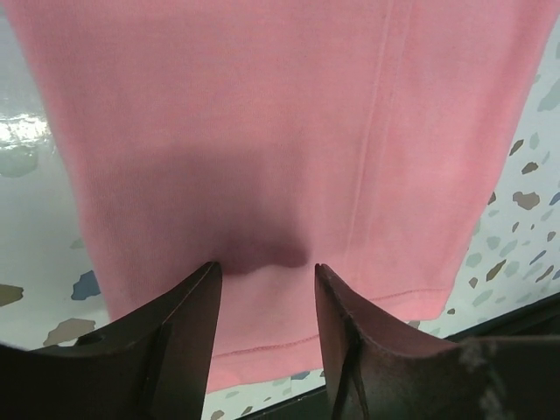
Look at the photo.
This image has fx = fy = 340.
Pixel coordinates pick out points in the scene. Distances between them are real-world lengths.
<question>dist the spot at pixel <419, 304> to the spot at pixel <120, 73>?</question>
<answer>The distance separating the spot at pixel <419, 304> and the spot at pixel <120, 73> is roughly 20.0cm.</answer>
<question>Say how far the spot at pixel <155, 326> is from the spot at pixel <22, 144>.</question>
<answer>As the crow flies, the spot at pixel <155, 326> to the spot at pixel <22, 144> is 7.2cm.</answer>
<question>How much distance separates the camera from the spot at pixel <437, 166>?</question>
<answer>The range from the camera to the spot at pixel <437, 166> is 17.2cm.</answer>
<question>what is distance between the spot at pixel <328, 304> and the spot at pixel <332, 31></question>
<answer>The spot at pixel <332, 31> lies at a distance from the spot at pixel <328, 304> of about 9.3cm.</answer>
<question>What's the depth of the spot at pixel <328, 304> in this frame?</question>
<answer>Looking through the camera, the spot at pixel <328, 304> is about 10.4cm away.</answer>
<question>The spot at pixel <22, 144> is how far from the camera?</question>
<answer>The estimated depth of the spot at pixel <22, 144> from the camera is 10.2cm.</answer>
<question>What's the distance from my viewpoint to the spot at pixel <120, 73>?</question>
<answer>The depth of the spot at pixel <120, 73> is 10.2cm.</answer>
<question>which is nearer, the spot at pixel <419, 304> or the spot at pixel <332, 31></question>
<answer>Of the spot at pixel <332, 31> and the spot at pixel <419, 304>, the one nearer the lens is the spot at pixel <332, 31>.</answer>
